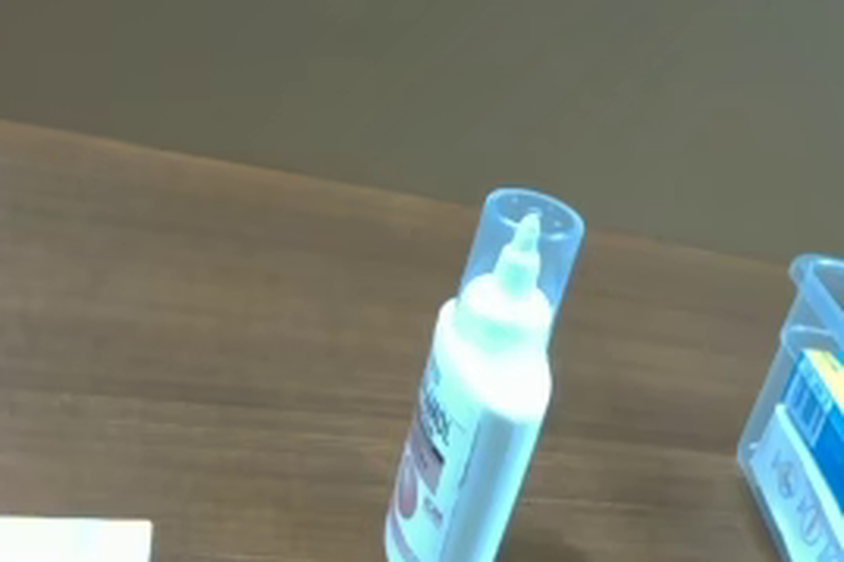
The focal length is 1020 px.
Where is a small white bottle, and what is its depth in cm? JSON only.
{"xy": [487, 381], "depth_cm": 28.8}
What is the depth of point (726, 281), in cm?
63.7
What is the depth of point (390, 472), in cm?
39.2
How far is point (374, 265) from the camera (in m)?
0.532
